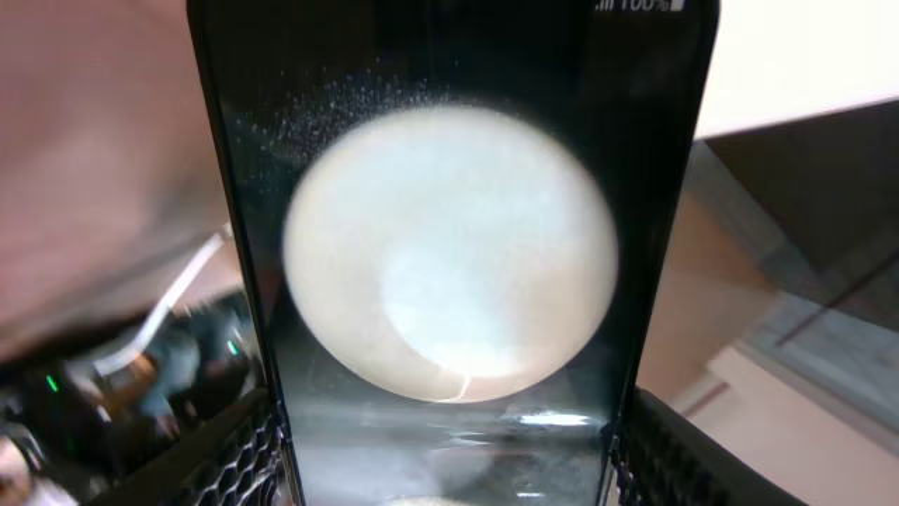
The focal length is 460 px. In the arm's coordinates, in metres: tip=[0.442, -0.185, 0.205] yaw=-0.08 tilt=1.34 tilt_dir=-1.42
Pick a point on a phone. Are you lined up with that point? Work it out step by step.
Phone: at (450, 269)
Going straight down, the gripper lands at: (448, 415)
Error right in the image ≈ 0.024 m
Error up in the image ≈ 0.014 m
Image right, in the arm's axes = (cos(yaw), sin(yaw)) = (cos(-0.08), sin(-0.08)) = (0.997, -0.080)
Image up, in the arm's axes = (-sin(yaw), cos(yaw)) = (0.080, 0.997)
Move = error right × image right + error up × image up = 0.024 × (0.997, -0.080) + 0.014 × (0.080, 0.997) = (0.025, 0.012) m
Target = tip + move = (0.442, -0.185) + (0.025, 0.012) = (0.467, -0.173) m
Distance to move = √(0.025² + 0.012²) = 0.028 m
Lined up (within 0.02 m)? 0.028 ≥ 0.02, so no
